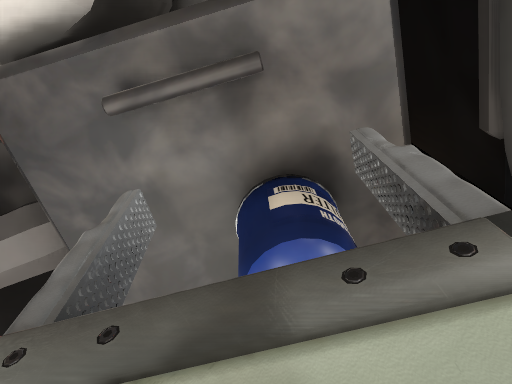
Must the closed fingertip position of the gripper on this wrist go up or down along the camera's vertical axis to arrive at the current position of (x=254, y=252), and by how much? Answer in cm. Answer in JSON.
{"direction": "down", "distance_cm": 4.0}

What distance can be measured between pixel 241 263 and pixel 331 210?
0.218 ft

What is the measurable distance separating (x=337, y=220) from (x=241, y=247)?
0.06m

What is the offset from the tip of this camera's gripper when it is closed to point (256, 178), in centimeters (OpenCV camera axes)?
(0.4, -0.4, 7.1)

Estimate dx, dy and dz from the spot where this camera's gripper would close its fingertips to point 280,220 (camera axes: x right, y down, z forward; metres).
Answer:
(0.018, 0.022, 0.016)

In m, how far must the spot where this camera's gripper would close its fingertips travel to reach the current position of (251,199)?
0.07

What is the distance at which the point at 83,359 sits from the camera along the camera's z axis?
67 mm

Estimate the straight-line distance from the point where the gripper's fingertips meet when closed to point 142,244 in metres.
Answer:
0.06

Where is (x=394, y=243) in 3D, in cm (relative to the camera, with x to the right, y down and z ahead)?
(2.9, 1.1, 7.3)

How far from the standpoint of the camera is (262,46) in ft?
0.72

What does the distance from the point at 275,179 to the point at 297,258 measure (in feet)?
0.26

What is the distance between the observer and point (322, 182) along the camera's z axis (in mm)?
260

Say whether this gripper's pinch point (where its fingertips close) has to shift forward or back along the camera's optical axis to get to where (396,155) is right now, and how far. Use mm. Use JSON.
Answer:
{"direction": "back", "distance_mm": 51}

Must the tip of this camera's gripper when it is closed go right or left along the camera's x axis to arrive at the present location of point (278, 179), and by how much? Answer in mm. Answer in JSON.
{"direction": "right", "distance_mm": 20}

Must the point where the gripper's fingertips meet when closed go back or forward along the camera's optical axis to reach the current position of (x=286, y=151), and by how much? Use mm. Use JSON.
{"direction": "forward", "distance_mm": 63}

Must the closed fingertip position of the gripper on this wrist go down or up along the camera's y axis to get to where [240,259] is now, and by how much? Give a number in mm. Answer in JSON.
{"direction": "down", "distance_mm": 46}

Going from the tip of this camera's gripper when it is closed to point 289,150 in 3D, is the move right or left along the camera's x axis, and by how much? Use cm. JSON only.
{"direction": "right", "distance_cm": 2.8}

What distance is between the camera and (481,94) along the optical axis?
0.23 metres

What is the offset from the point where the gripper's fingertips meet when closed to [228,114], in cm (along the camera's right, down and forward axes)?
(-1.4, -4.6, 5.1)

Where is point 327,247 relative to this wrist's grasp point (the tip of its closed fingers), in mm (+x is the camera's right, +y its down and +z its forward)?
(42, 36, 3)
